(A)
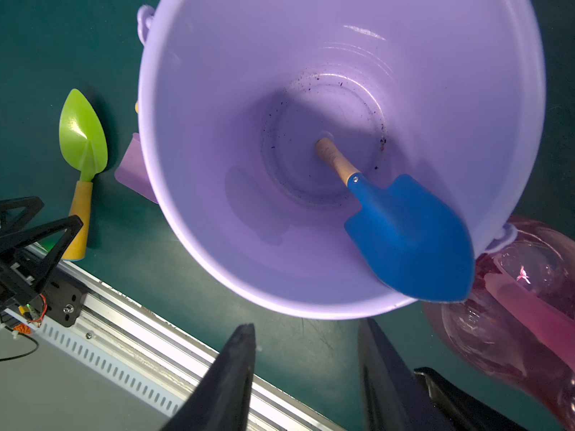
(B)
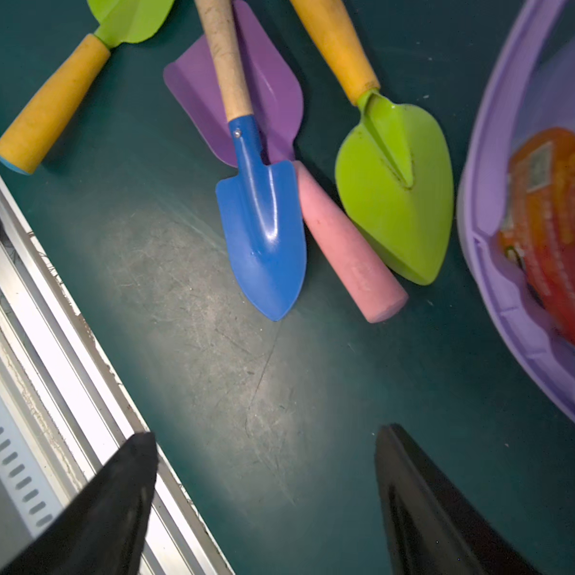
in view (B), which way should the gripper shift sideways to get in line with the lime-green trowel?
Right.
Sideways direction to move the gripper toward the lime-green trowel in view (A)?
Left.
